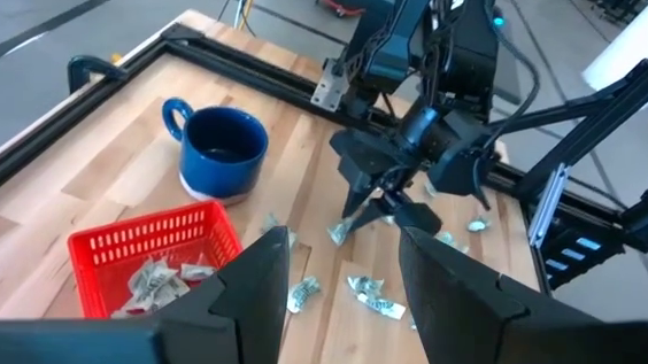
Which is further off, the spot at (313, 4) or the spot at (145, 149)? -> The more distant is the spot at (313, 4).
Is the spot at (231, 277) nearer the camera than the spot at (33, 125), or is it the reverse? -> Pretty sure it's the spot at (231, 277).
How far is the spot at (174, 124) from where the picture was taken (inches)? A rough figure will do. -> It's about 20 inches away.
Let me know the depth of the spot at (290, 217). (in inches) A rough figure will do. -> The depth is 20 inches.
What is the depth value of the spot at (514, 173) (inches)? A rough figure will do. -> Around 29 inches.
